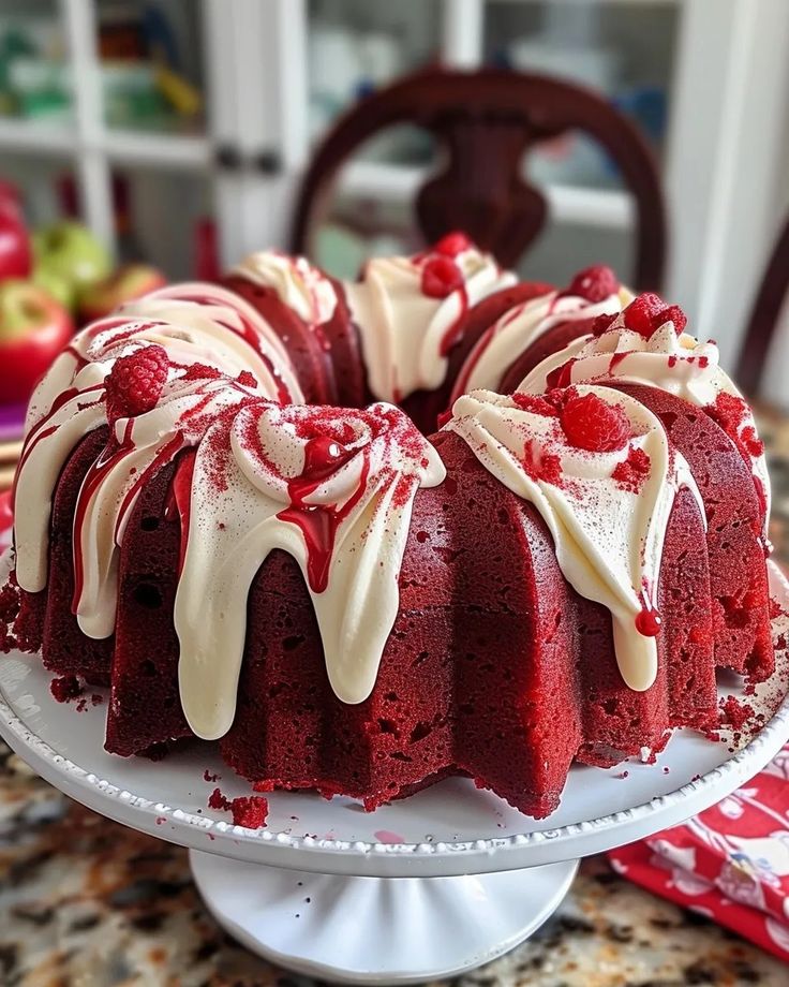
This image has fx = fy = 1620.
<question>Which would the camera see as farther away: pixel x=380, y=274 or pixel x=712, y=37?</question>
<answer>pixel x=712, y=37</answer>
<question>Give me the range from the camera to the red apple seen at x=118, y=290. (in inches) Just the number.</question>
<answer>42.9</answer>
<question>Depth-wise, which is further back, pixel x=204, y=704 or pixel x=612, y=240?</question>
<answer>pixel x=612, y=240</answer>
